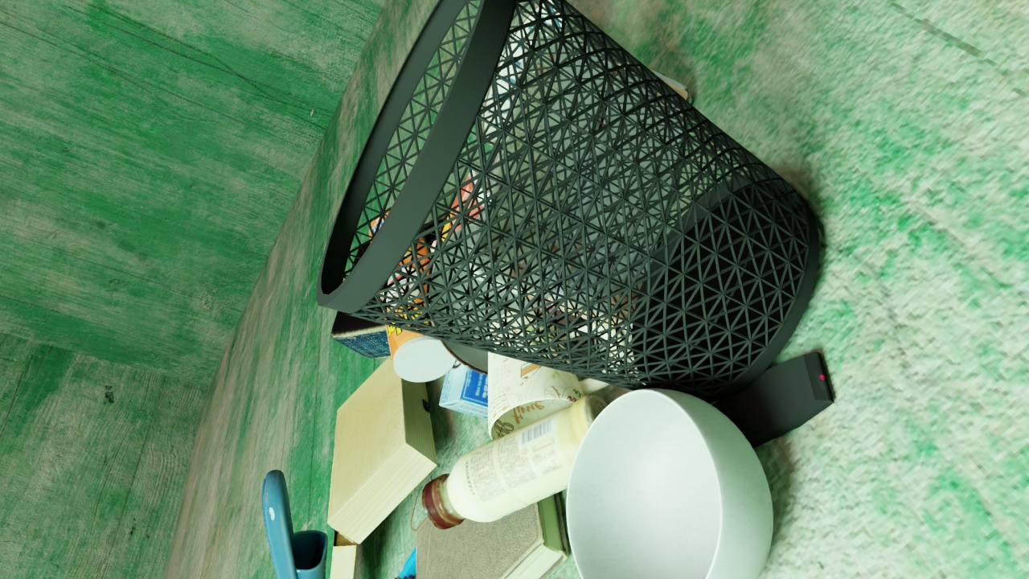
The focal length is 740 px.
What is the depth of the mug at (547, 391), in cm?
60.2
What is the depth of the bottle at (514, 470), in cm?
56.0
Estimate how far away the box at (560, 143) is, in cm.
58.9
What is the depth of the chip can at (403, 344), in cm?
79.4
